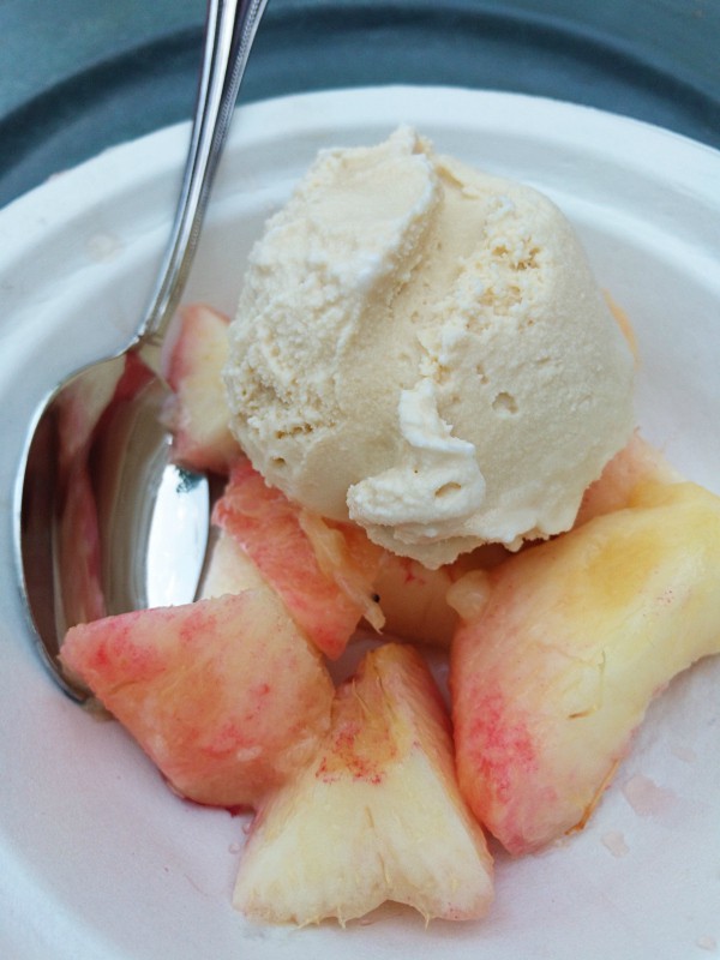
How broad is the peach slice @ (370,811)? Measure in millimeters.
I'd estimate 40 mm.
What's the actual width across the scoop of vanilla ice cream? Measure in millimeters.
The scoop of vanilla ice cream: about 59 mm.
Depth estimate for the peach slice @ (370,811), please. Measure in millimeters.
Around 183 mm.
